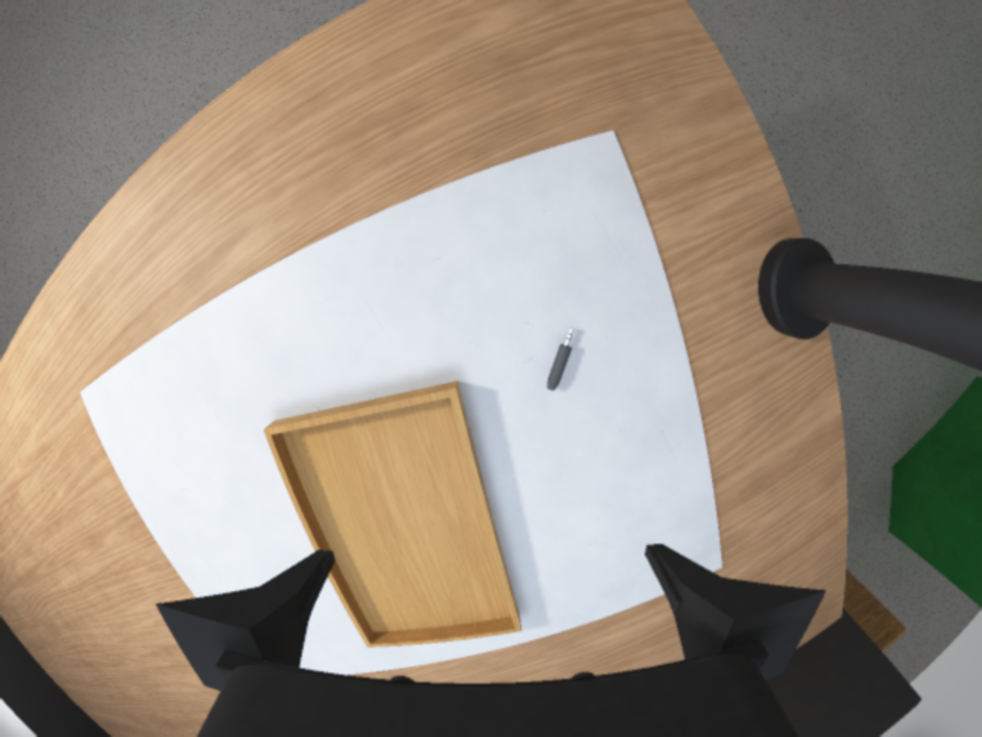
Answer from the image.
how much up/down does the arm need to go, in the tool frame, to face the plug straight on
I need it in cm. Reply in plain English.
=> From the hand camera's perspective, the plug is offset from the gripper centerline by 1.6 centimeters up.
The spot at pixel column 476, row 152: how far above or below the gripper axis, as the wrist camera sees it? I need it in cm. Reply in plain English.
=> In tool coordinates, the vertical delta from the gripper's pointing axis to the spot at pixel column 476, row 152 is 17.4 centimeters up.
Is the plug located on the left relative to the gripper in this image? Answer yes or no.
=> no
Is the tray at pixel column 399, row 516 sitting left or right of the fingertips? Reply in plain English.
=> Relative to the end effector, the tray falls on the left.
